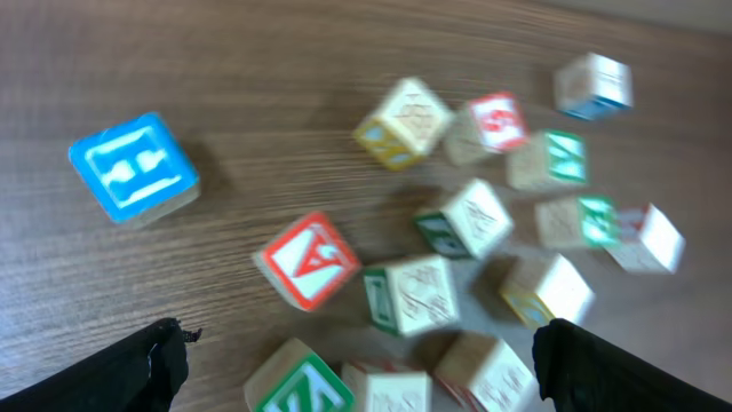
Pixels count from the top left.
### Sweeping your eyes across from the left edge, would the pale cube at pixel (646, 252) be seen before or after the midpoint?
after

### Is nudging the green-printed cube at pixel (575, 219) to the right in the camera frame the way to close the gap between it and the gripper?
no

### Is 'go right' good advice for getting the gripper to the pale cube at pixel (646, 252), judging by the camera view?
yes

